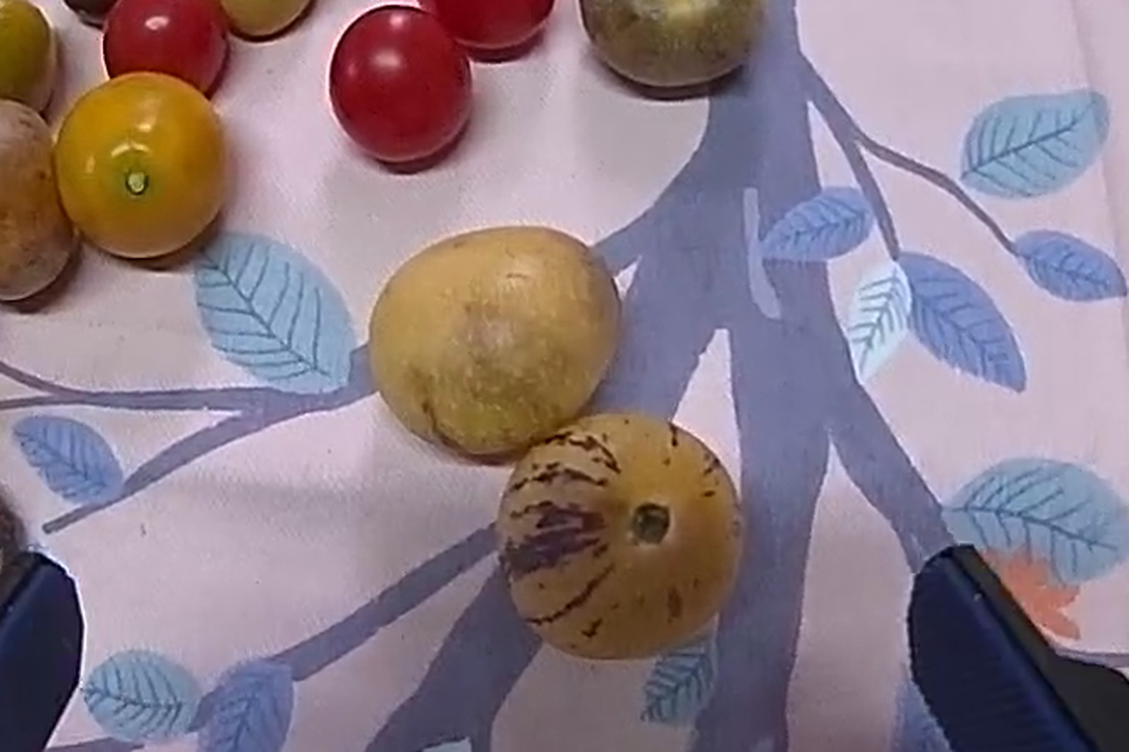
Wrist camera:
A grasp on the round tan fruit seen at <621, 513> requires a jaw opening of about 4.1 centimetres.
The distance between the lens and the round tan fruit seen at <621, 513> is 16.1 centimetres.
